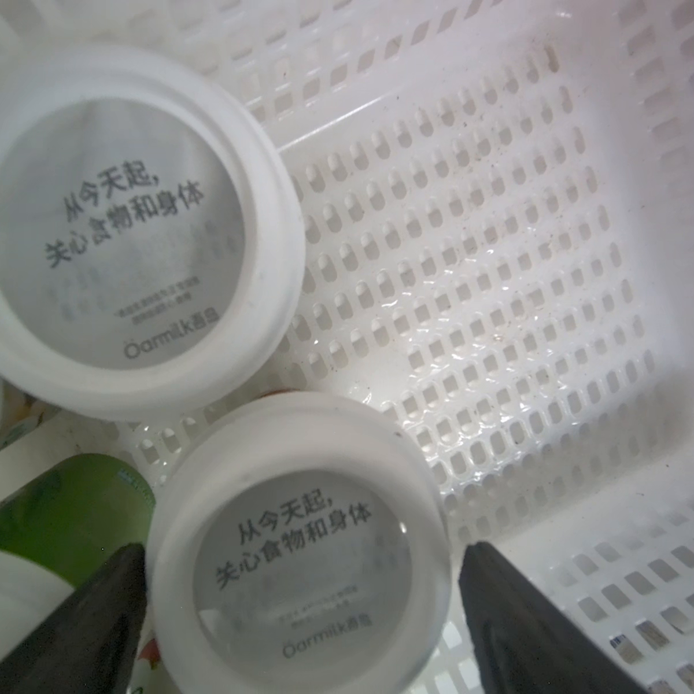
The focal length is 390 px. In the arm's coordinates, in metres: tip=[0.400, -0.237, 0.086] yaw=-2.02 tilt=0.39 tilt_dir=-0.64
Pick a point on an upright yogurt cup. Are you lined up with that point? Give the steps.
Upright yogurt cup: at (301, 600)
Spot straight below the gripper: (307, 562)
Gap right in the picture ~ -0.003 m
Gap up in the picture ~ -0.006 m
Picture right, in the arm's axes = (cos(yaw), sin(yaw)) = (cos(-2.02), sin(-2.02)) = (-0.434, -0.901)
Picture up, in the arm's axes = (-sin(yaw), cos(yaw)) = (0.901, -0.434)
Move = gap right * picture right + gap up * picture up = -0.003 * (-0.434, -0.901) + (-0.006) * (0.901, -0.434) = (-0.004, 0.005) m
Target = tip + move = (0.400, -0.237) + (-0.004, 0.005) = (0.396, -0.232) m
Distance to move = sqrt((-0.004)**2 + 0.005**2) = 0.006 m
Lined up (within 0.02 m)? 0.006 < 0.02, so yes
